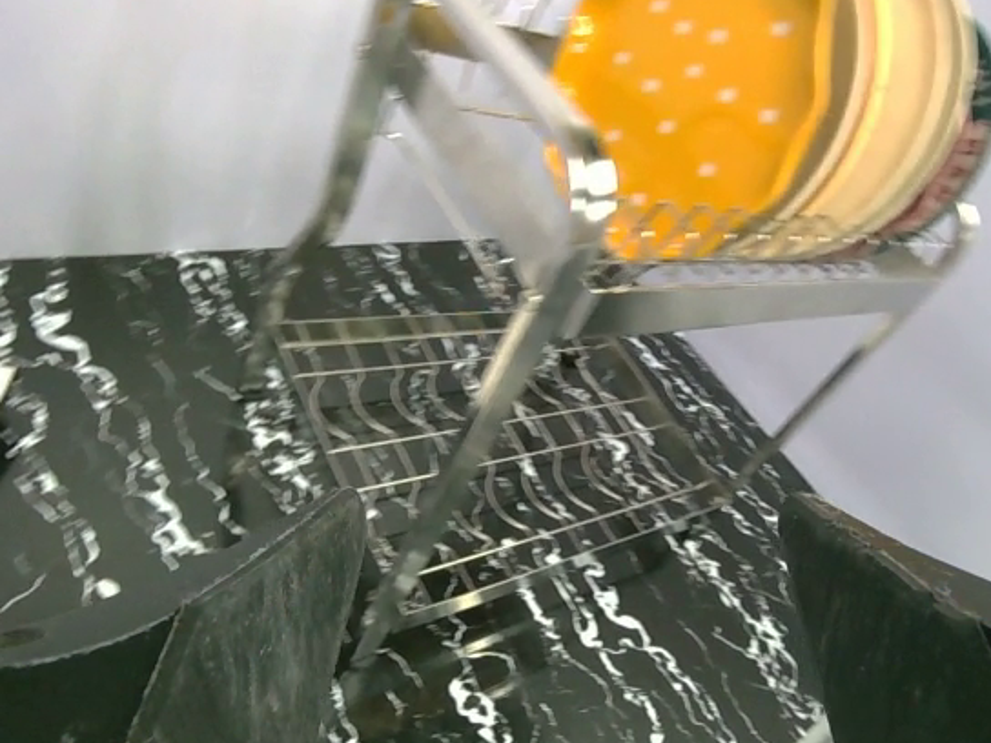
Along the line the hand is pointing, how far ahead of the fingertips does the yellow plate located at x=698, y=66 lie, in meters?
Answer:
0.327 m or so.
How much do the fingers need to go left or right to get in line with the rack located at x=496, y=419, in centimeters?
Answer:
It's 4.3 cm left.
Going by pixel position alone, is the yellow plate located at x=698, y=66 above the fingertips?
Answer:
Yes.
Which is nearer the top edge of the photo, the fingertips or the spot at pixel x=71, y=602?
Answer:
The fingertips are nearer the top of the photo than the spot at pixel x=71, y=602.
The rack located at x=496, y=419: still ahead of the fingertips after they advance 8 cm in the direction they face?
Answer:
yes
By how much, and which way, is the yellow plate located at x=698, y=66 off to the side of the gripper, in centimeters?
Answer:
Just about 6.4 cm right.
